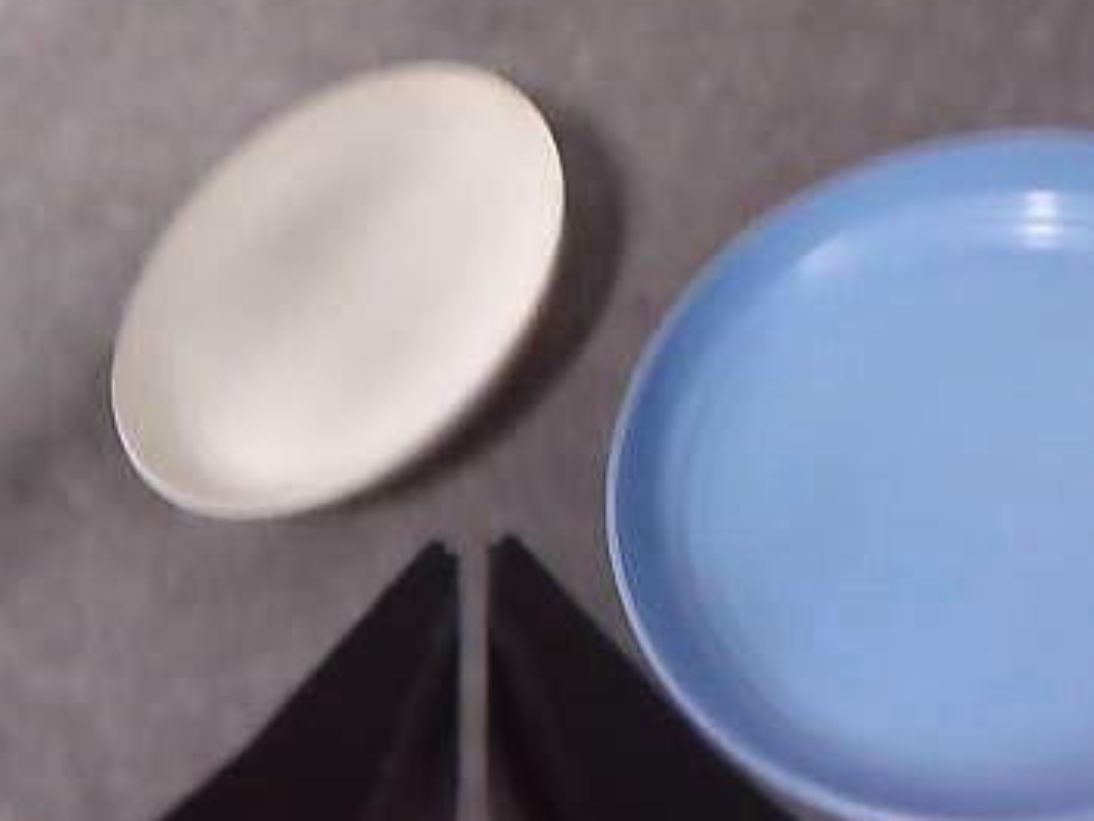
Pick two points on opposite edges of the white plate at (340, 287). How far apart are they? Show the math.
Real span ≈ 19.5 cm
Edges: (149, 482), (530, 102)
Span in pixels = √((530 - 149)² + (482 - 102)²) = 538 px
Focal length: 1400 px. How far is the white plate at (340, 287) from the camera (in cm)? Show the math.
Depth = focal length · real span / span in pixels = 1400 · 19.5 / 538 = 50.7 cm
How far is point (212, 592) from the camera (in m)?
0.498
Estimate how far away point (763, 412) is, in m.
0.415
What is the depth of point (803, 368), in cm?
41.8
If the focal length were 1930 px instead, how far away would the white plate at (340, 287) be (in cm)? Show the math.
Depth = focal length · real span / span in pixels = 1930 · 19.5 / 538 = 70.0 cm
